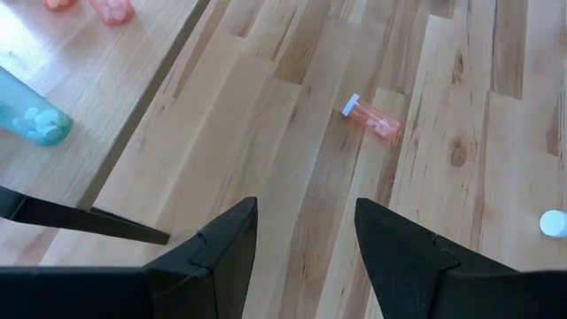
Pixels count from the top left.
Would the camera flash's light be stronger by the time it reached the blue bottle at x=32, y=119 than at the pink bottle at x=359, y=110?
yes
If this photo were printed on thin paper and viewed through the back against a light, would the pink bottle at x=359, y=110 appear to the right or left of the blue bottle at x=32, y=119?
left
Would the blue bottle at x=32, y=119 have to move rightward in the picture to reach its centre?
yes
